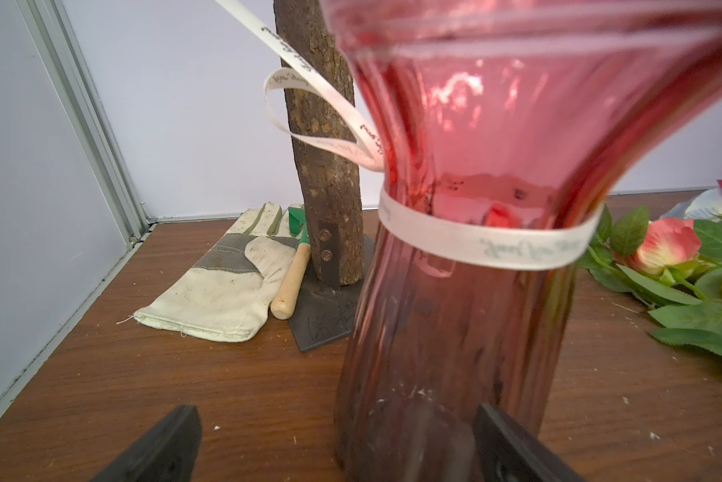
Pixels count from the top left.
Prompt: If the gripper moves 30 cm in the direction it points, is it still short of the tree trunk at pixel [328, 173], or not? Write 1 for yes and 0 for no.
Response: 0

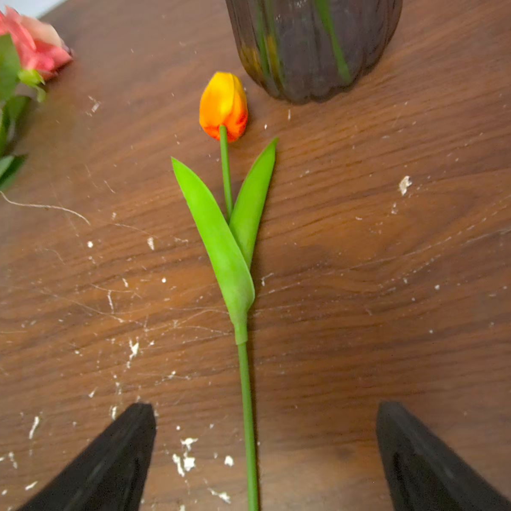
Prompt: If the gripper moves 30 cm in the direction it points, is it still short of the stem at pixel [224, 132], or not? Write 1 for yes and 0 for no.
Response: 0

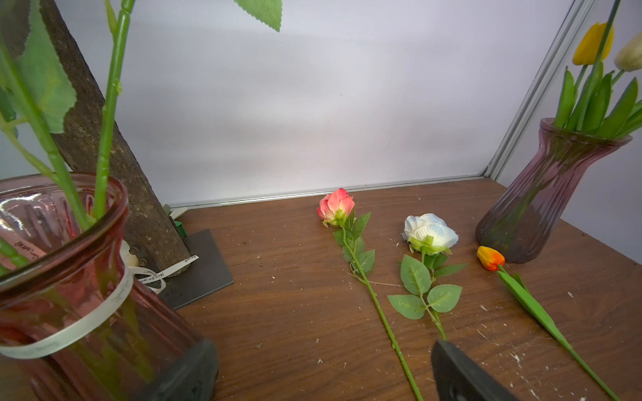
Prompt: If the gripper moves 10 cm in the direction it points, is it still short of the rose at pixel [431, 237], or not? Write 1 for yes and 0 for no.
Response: 1

